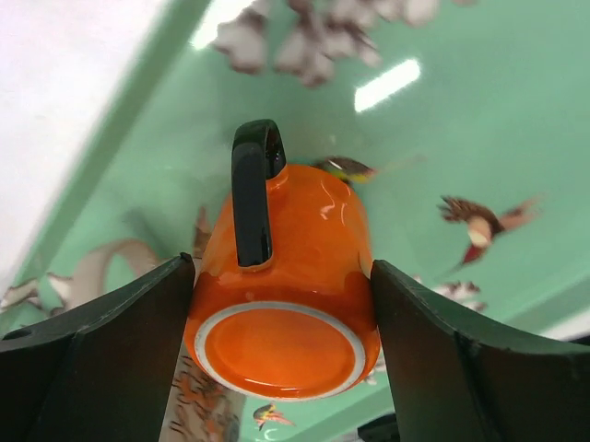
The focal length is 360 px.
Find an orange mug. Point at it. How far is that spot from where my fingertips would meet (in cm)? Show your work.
Where the fingertips would meet: at (280, 266), depth ≈ 14.9 cm
Orange mug: at (281, 326), depth ≈ 13.1 cm
Forward = object depth - fingertip depth = 13.1 - 14.9 = -1.8 cm
Right of the fingertips ≈ 0.1 cm
Down from the fingertips ≈ 1.9 cm
Distance = sqrt(forward^2 + right^2 + down^2) = sqrt((-1.8)^2 + 0.1^2 + 1.9^2) = 2.6 cm
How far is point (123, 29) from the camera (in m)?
0.16
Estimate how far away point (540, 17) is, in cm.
15.4
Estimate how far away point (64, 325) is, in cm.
8.1
